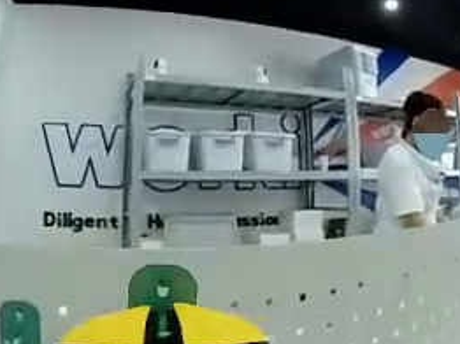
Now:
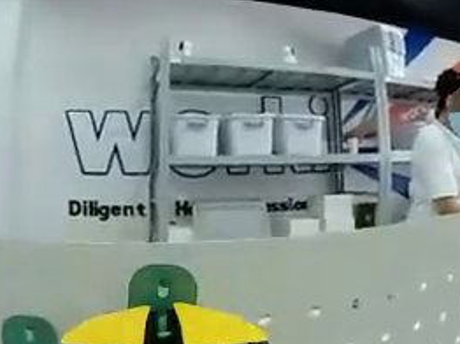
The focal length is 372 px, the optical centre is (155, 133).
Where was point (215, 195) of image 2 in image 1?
[186, 209]
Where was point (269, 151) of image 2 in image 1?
[240, 168]
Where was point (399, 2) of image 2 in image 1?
[374, 23]
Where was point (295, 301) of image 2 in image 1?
[216, 295]
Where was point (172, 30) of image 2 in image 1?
[148, 48]
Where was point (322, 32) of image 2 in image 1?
[295, 52]
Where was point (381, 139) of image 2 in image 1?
[351, 157]
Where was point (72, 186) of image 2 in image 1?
[47, 198]
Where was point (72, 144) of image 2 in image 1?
[48, 156]
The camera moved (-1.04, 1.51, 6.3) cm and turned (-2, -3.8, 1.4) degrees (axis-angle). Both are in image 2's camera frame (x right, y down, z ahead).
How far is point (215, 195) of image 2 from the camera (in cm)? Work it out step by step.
Match in image 1: (186, 209)
Lens distortion: small
Corrected for the turn = (186, 209) rotated by (2, 3.8, -1.4) degrees = (212, 195)
Disparity in x = 212 - 215 = -3 px, too small to triangulate
Depth ≈ 258.8 cm
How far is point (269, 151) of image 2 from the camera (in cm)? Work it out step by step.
Match in image 1: (240, 168)
Lens distortion: small
Corrected for the turn = (240, 168) rotated by (2, 3.8, -1.4) degrees = (267, 153)
Disparity in x = 267 - 269 = -2 px, too small to triangulate
Depth ≈ 211.2 cm
